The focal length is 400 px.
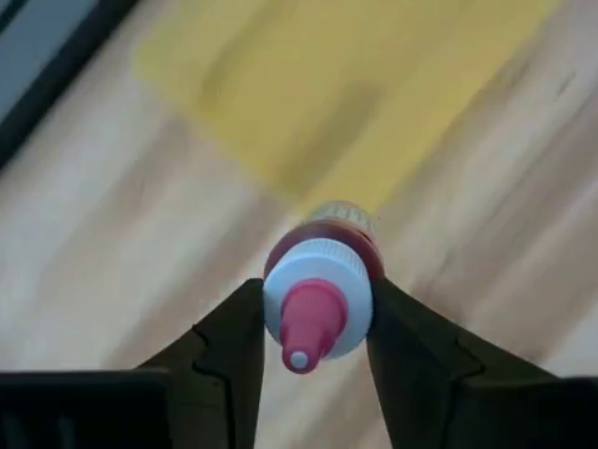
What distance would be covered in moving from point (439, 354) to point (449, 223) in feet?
0.705

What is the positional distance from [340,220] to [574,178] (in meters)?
0.210

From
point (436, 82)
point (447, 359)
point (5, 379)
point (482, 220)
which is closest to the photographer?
point (5, 379)

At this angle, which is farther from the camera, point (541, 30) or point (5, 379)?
point (541, 30)

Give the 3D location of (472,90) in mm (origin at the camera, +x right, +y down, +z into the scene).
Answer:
(117, -90, 277)

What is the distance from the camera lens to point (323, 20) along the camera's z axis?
30.7 centimetres

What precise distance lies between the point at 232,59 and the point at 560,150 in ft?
0.786

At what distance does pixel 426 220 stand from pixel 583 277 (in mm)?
96

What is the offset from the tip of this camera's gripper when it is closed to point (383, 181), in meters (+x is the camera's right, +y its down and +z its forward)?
(0.052, -0.049, 0.169)

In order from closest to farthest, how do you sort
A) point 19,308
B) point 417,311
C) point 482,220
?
point 417,311 → point 482,220 → point 19,308

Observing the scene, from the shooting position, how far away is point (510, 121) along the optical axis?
270 mm

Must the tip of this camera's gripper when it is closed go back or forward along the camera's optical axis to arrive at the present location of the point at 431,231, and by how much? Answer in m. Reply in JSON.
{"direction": "forward", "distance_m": 0.158}

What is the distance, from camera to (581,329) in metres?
0.242

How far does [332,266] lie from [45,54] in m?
0.391

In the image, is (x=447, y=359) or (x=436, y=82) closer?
(x=447, y=359)

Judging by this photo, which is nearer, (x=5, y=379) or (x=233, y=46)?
(x=5, y=379)

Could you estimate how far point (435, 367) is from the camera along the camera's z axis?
2.61 inches

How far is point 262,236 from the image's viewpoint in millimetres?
288

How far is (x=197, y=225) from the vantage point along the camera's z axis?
300mm

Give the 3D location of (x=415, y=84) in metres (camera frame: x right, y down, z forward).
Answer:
(0.081, -0.098, 0.286)

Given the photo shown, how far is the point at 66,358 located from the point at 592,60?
42.6 centimetres

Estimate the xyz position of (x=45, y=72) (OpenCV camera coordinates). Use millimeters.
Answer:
(-217, -130, 335)

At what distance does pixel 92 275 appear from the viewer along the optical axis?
0.310 metres

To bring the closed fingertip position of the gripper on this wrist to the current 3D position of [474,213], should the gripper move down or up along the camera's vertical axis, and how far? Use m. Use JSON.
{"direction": "up", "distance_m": 0.027}

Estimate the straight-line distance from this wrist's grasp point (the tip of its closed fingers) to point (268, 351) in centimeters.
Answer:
17.9

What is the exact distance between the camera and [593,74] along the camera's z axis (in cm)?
26.5

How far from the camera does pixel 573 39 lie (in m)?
0.271
